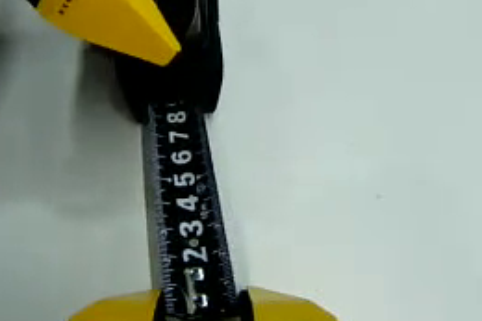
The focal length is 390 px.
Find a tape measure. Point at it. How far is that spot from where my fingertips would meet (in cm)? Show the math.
Where the fingertips would meet: at (203, 286), depth ≈ 12.5 cm
Tape measure: at (199, 286), depth ≈ 11.4 cm
Ahead = object depth - fingertip depth = 11.4 - 12.5 = -1.1 cm
Right of the fingertips ≈ -0.2 cm
Down from the fingertips ≈ -0.5 cm
Straight-line distance = sqrt(ahead^2 + right^2 + down^2) = sqrt((-1.1)^2 + (-0.2)^2 + (-0.5)^2) = 1.2 cm
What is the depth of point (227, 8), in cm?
22.7
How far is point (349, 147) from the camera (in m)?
0.16
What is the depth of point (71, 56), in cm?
20.8
